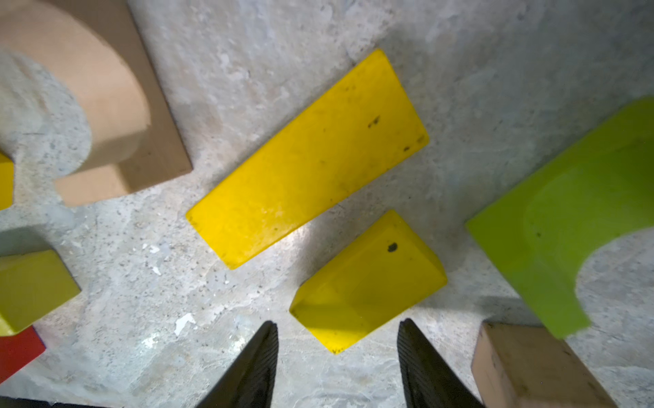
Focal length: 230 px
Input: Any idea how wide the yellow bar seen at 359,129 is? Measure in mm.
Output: Around 29 millimeters, I'd say.
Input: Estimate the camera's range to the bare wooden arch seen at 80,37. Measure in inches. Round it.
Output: The bare wooden arch seen at 80,37 sits about 3 inches away.
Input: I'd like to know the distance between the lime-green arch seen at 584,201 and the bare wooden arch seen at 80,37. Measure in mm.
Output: Somewhere around 167 millimeters.
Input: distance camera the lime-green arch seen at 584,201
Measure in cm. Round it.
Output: Its depth is about 7 centimeters.
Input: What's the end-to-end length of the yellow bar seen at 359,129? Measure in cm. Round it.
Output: I'd guess 9 centimeters.
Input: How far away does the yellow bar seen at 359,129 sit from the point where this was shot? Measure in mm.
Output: Its depth is about 72 millimeters.
